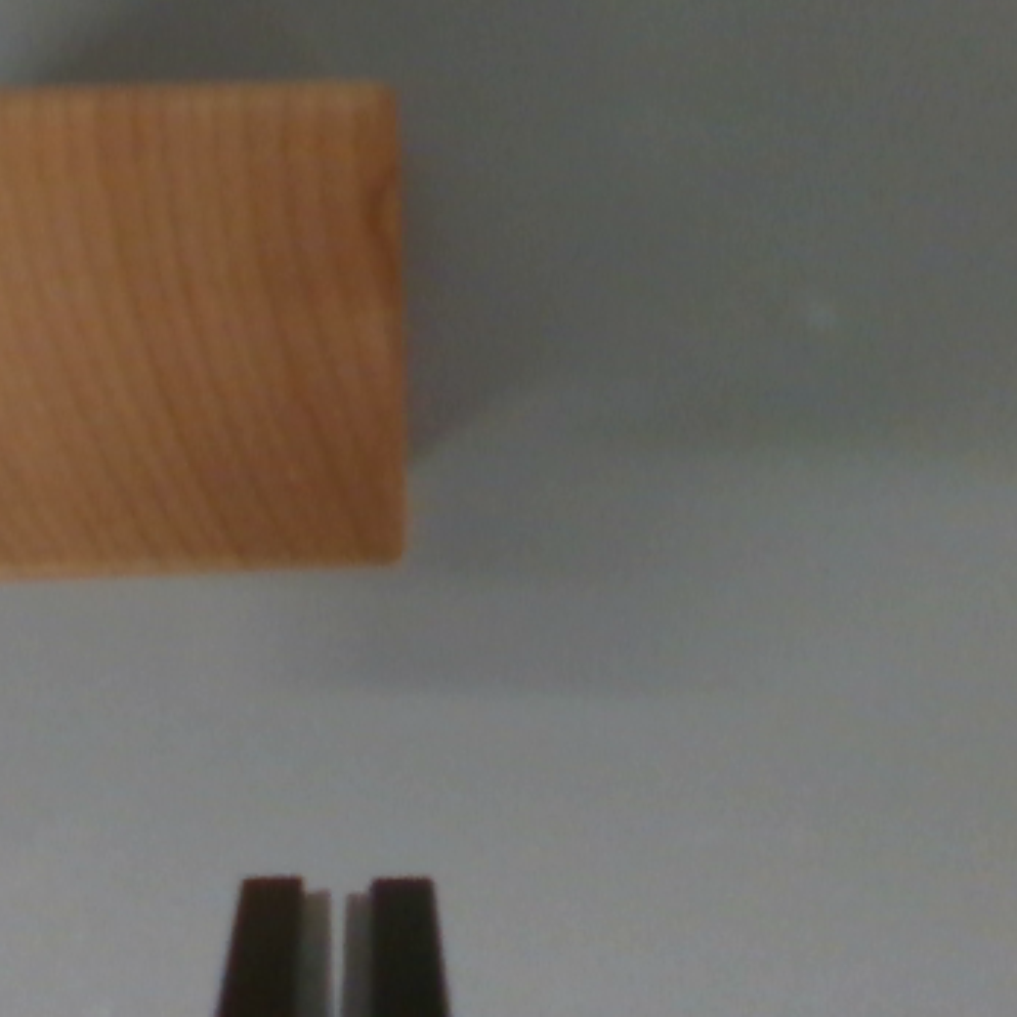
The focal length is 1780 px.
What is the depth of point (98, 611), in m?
0.199
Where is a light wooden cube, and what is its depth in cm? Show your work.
Position in the image: (150, 271)
Edge pixels: (143, 85), (158, 568)
Apparent size = sqrt((158 - 143)^2 + (568 - 85)^2) = 483 px
Actual size: about 4.2 cm
Depth = focal length * actual size / apparent size = 1780 * 4.2 / 483 = 15.5 cm
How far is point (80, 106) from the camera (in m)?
0.155
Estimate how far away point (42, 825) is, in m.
0.199
